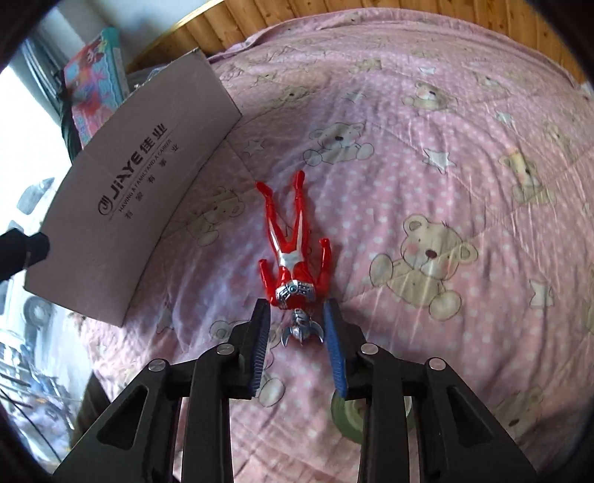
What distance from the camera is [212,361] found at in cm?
7.0

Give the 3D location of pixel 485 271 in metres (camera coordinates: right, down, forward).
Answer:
(0.113, 0.015, 0.100)

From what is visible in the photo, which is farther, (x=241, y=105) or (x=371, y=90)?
(x=241, y=105)

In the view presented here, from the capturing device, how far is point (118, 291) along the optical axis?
178 mm

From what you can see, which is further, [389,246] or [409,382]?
[389,246]

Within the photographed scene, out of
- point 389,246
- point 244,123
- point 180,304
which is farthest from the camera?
point 244,123

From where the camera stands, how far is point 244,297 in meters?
0.149

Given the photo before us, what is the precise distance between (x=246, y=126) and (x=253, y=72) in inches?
8.58

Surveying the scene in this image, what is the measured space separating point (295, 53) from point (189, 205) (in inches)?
14.77

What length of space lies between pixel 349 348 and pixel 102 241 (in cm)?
21.6

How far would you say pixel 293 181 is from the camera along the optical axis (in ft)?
0.590

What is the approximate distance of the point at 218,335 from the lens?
140mm

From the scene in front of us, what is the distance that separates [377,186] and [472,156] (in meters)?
0.091

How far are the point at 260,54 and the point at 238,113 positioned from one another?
0.992 ft

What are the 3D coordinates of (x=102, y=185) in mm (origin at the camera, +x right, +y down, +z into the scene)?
(-170, -53, 144)

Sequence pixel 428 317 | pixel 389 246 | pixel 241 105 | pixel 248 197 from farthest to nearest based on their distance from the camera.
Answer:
pixel 241 105 → pixel 248 197 → pixel 389 246 → pixel 428 317

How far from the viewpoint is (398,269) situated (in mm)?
123

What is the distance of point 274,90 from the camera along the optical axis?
11.01 inches

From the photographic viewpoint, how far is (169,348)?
14.8cm

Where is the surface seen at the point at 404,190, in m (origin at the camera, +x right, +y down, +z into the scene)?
(0.076, -0.039, 0.143)

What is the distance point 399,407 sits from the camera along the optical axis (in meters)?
0.048

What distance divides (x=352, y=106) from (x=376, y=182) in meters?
0.111

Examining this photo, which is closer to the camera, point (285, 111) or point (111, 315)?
point (111, 315)
